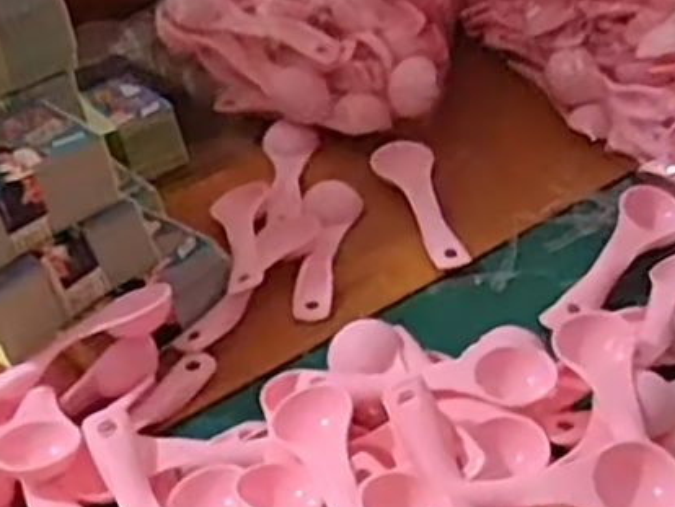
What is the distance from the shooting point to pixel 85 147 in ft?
1.697

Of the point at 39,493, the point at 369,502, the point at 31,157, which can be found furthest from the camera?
the point at 31,157

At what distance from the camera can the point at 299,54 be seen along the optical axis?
0.686 meters

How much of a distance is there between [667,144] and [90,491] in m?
0.364

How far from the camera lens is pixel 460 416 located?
1.513 ft

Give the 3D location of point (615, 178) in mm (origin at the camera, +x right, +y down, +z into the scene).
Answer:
(161, -43, 626)

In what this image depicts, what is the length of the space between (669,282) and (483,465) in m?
0.167

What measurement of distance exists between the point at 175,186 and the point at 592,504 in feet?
1.218

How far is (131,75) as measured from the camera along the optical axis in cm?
69.4

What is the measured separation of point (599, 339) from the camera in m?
0.490

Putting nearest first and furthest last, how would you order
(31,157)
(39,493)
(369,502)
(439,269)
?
(369,502) < (39,493) < (31,157) < (439,269)

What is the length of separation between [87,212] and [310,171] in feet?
0.593

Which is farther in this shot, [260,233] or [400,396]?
[260,233]

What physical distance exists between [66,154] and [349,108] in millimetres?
226

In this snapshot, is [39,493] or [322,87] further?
[322,87]

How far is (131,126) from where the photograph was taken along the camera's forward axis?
665mm

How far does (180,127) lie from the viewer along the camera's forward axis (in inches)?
27.34

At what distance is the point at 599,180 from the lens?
2.069ft

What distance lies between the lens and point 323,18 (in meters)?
0.686

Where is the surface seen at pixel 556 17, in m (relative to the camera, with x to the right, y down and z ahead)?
(0.140, -0.150, 0.697)

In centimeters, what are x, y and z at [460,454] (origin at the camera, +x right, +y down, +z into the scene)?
(5.1, 8.2, 44.3)

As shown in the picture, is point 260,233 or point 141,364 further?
point 260,233

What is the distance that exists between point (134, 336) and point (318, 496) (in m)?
0.132
